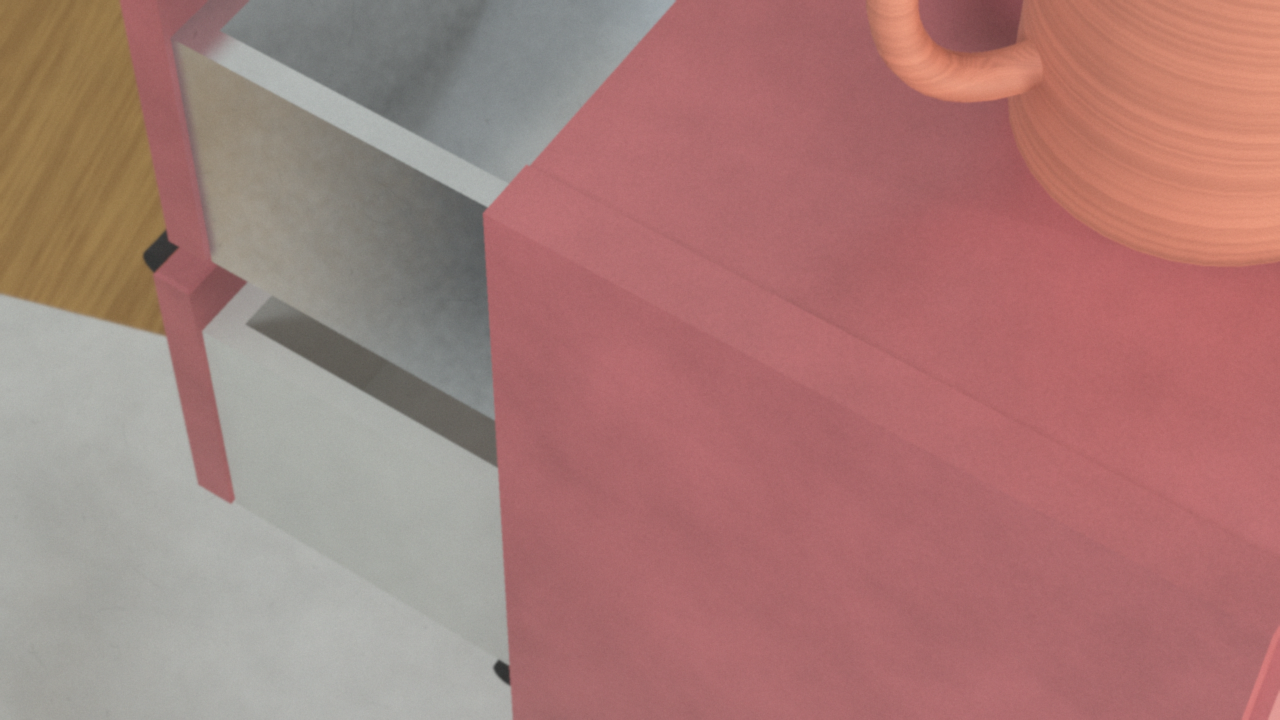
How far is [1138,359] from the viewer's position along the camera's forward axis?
1.846 feet

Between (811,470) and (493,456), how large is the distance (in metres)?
0.266

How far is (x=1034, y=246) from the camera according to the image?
0.579 metres

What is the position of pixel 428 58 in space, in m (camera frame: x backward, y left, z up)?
(-0.760, 0.056, 0.080)

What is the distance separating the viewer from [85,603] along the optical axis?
124.4cm

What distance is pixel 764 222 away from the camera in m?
0.582

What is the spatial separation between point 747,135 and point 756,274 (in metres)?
0.036

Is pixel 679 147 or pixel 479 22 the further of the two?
pixel 479 22

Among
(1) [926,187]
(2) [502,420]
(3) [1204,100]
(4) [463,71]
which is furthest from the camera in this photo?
(4) [463,71]

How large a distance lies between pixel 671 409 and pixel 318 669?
2.163 feet

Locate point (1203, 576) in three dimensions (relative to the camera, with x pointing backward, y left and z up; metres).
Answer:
(-0.533, -0.105, -0.040)

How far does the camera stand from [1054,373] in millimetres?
561

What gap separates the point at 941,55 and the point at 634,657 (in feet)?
0.628

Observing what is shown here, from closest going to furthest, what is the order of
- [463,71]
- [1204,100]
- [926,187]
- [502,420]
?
[1204,100]
[926,187]
[502,420]
[463,71]

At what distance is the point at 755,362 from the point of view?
56.2 cm

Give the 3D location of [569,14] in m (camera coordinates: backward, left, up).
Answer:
(-0.772, 0.019, 0.093)

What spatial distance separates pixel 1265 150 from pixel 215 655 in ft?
2.508

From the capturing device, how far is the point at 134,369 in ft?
4.318

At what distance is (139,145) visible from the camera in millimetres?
2289

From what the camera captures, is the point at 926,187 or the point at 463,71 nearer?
the point at 926,187

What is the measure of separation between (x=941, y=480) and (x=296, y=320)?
28.0 cm

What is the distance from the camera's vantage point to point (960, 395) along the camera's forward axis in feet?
1.827

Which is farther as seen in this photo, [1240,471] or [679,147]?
[679,147]
